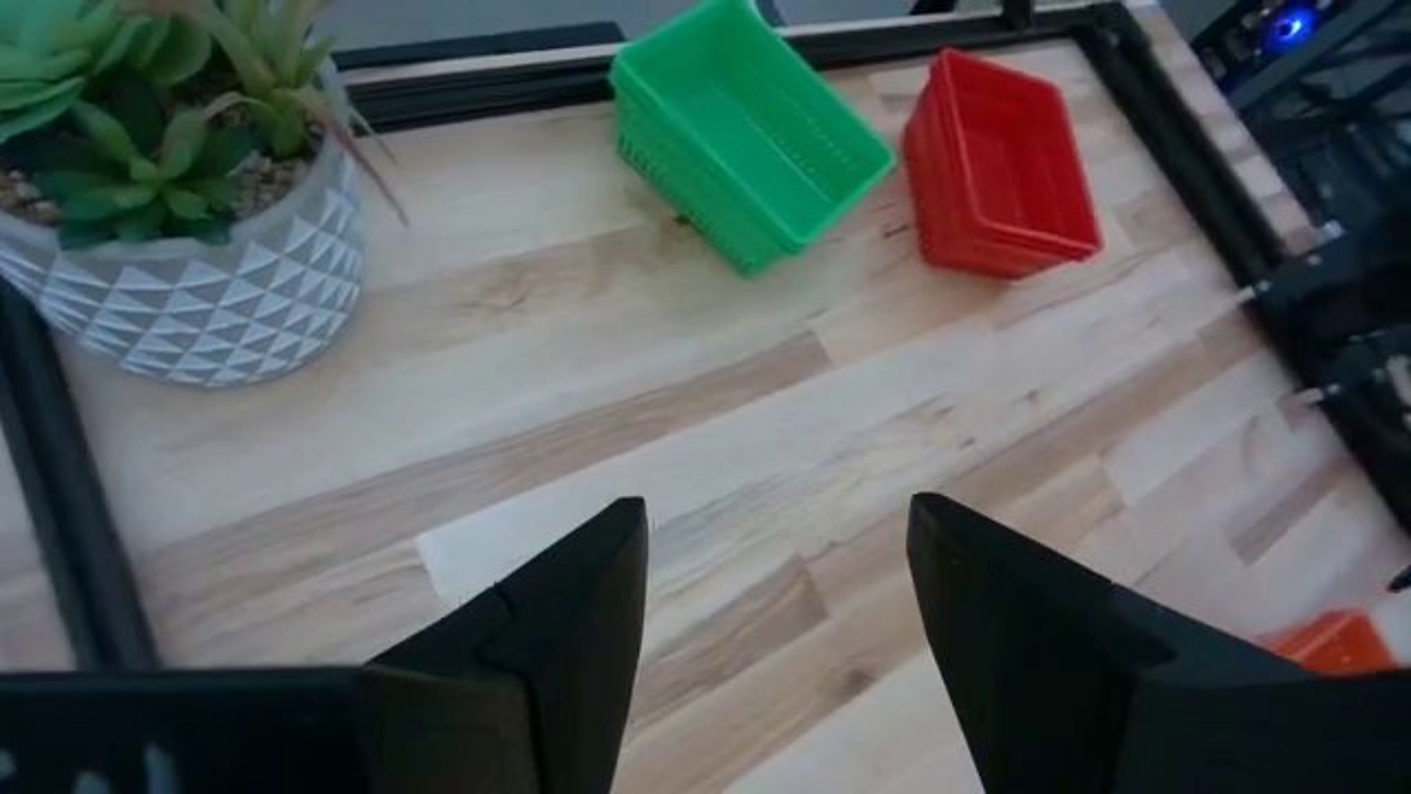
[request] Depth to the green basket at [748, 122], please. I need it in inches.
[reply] 19.7in
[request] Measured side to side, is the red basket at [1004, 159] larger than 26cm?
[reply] no
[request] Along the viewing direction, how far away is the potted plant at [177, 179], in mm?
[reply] 234mm
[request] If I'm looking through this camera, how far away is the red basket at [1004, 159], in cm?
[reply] 58.6cm
